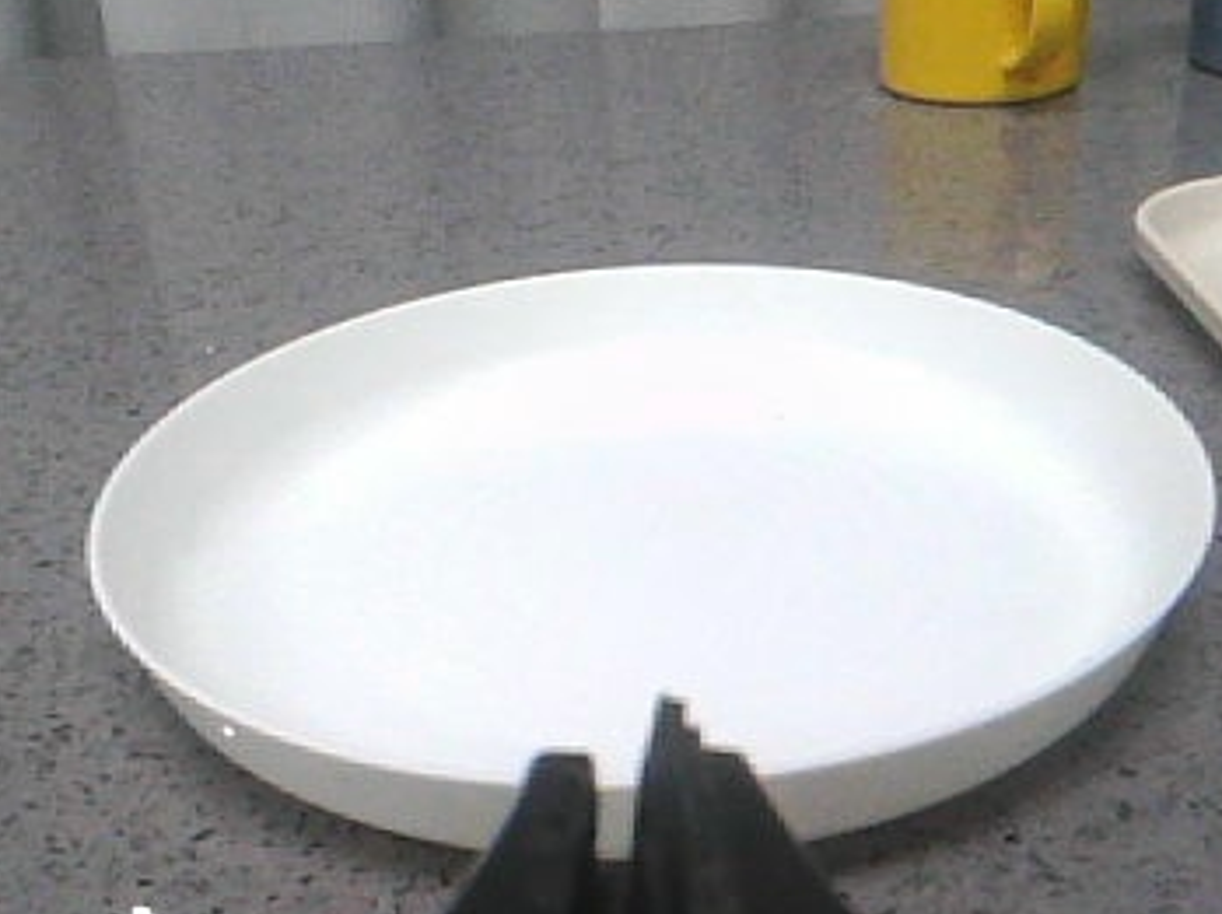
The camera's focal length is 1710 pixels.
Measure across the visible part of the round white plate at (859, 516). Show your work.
Real size ≈ 17.1 cm
Edges: (103, 605), (1213, 508)
Size in pixels = √((1213 − 103)² + (605 − 508)²) = 1114 px
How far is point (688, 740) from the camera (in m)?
0.119
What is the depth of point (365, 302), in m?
0.432
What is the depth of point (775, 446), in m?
0.340
